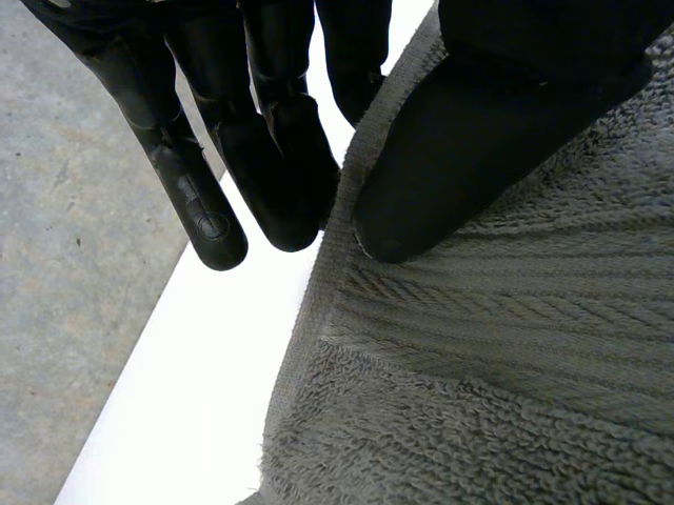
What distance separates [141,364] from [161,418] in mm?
106

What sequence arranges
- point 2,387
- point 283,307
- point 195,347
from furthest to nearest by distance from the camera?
point 2,387 > point 195,347 > point 283,307

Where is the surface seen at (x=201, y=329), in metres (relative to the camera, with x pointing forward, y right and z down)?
(0.358, -0.118, 0.064)

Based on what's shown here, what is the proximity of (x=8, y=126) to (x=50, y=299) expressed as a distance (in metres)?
0.172

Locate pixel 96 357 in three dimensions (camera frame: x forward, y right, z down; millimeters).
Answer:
(444, -262, 110)

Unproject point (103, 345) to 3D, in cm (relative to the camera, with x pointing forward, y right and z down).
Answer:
(44.8, -25.6, 9.8)

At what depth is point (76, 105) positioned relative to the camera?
0.422m

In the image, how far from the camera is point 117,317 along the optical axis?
45.4 centimetres

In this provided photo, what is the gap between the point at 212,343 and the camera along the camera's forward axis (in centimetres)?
33.3

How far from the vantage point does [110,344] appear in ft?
1.481

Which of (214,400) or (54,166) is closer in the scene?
(214,400)

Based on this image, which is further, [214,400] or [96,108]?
[96,108]

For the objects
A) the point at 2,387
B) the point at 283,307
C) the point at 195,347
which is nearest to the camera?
the point at 283,307

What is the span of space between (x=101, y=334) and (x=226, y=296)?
0.196 meters

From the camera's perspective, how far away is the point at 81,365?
43.8 centimetres

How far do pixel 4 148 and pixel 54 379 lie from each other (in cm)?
23.5

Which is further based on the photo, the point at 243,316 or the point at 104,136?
the point at 104,136

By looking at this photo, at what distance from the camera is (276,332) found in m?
0.277

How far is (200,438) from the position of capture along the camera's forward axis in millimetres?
285

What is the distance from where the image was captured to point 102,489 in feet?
1.165

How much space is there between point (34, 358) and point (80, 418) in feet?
0.267

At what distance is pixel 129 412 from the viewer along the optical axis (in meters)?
0.389

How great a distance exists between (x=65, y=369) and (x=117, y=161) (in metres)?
0.228
